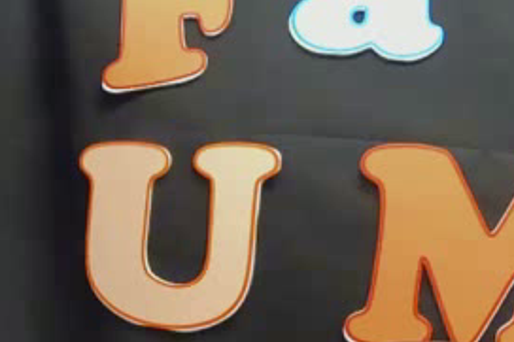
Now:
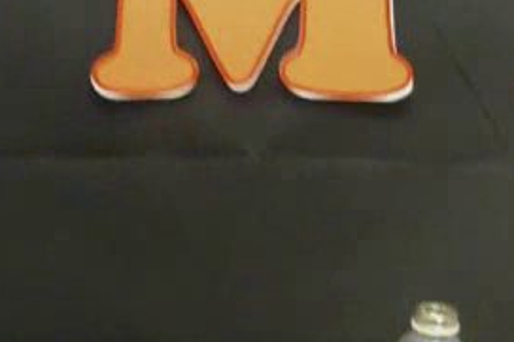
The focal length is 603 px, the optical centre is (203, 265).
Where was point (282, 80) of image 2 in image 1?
out of view
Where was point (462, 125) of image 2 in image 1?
out of view
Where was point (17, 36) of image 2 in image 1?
[278, 274]
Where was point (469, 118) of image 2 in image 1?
out of view
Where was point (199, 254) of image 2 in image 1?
out of view
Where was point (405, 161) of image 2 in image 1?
out of view
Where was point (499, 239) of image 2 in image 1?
out of view
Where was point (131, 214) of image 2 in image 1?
out of view
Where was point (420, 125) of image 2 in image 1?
out of view
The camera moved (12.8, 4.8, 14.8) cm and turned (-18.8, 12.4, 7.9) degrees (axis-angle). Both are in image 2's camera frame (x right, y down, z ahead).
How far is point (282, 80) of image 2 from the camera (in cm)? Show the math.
Same point in image 1: out of view, so can't triangulate
Depth by eye ≈ 60.7 cm
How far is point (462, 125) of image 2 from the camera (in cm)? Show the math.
Same point in image 1: out of view, so can't triangulate
Depth by eye ≈ 61.4 cm
